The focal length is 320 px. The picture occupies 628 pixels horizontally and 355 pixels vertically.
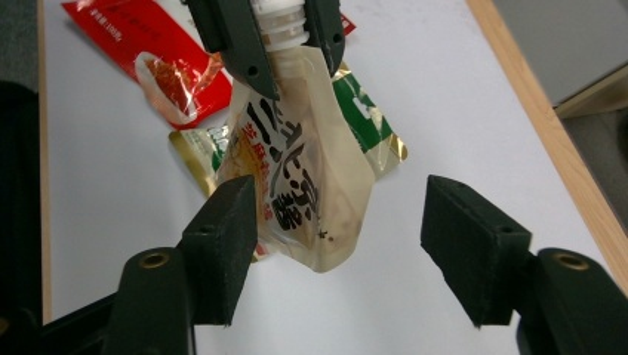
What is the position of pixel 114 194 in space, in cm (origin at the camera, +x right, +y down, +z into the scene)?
(-14.7, 1.3, 23.7)

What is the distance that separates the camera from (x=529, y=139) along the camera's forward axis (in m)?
0.38

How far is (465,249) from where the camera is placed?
0.08 m

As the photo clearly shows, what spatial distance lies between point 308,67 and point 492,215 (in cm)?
6.5

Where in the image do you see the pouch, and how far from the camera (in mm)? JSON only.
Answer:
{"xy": [299, 178], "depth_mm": 127}

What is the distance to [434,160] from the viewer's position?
0.33 meters

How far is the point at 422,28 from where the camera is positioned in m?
0.41

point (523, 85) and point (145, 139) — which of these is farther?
point (523, 85)

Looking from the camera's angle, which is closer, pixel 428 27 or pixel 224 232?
pixel 224 232

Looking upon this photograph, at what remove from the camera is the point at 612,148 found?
1.41 metres

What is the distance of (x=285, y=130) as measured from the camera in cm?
12.2

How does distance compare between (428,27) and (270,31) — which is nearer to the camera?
(270,31)

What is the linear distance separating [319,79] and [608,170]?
1.76 m

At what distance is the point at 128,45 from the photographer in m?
0.27

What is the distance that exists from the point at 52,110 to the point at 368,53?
0.30 metres

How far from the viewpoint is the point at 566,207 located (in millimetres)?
359

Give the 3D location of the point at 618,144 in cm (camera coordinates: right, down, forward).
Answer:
(136.3, -14.7, 142.9)
